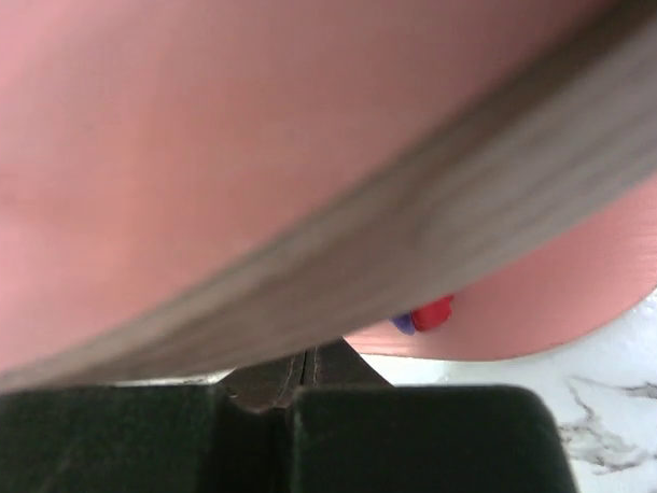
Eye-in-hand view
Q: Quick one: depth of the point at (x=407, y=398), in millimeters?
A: 33 mm.
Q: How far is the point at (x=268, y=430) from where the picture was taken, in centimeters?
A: 4.6 cm.
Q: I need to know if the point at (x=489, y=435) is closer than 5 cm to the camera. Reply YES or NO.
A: YES.
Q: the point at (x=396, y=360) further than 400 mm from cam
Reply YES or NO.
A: NO.
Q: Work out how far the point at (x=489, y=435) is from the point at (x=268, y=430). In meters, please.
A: 0.025 m.
